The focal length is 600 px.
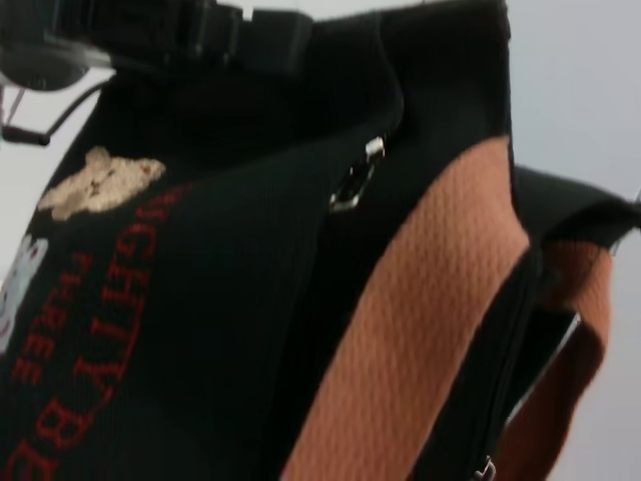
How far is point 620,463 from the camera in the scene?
0.470m

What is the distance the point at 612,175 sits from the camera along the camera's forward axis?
54.8 centimetres

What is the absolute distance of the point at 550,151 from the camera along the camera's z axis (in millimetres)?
596

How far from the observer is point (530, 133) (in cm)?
61.7

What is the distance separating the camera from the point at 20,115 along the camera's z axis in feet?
1.808

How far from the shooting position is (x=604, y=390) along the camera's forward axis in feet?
1.626

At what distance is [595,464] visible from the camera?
48.0cm

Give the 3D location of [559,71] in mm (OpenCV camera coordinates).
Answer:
(234, -172, 618)

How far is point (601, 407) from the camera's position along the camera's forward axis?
1.617 feet

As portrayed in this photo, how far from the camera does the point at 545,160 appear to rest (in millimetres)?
596
